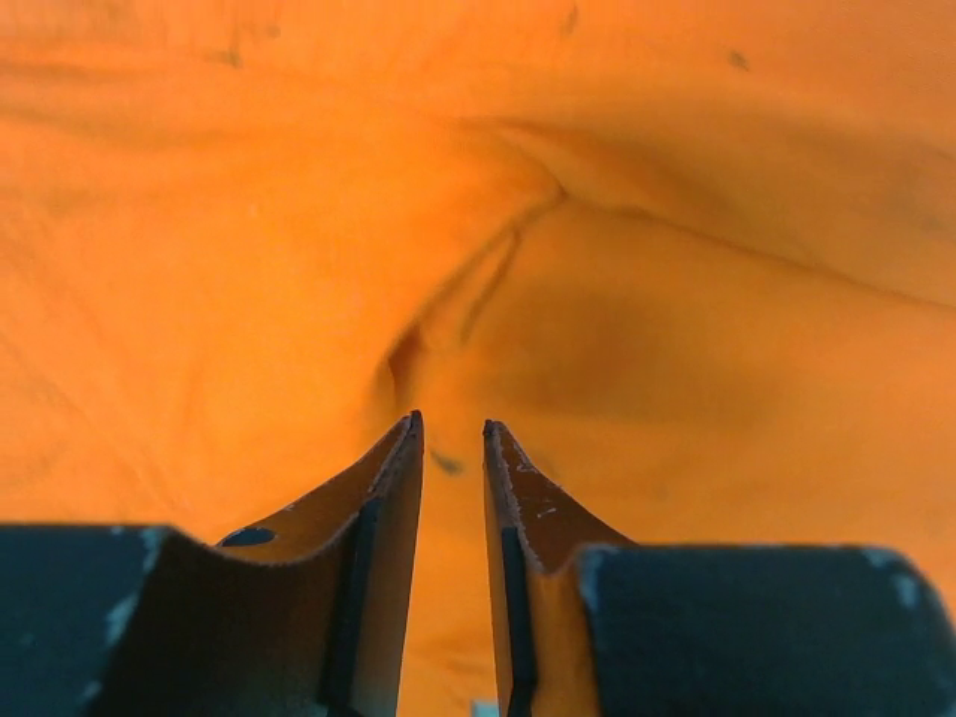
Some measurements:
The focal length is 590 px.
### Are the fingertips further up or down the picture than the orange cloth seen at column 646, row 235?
In the picture, the fingertips appear further down.

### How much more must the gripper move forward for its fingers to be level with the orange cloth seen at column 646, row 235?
Approx. 5.8 cm.

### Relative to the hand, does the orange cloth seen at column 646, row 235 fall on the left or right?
It's right for the orange cloth seen at column 646, row 235.

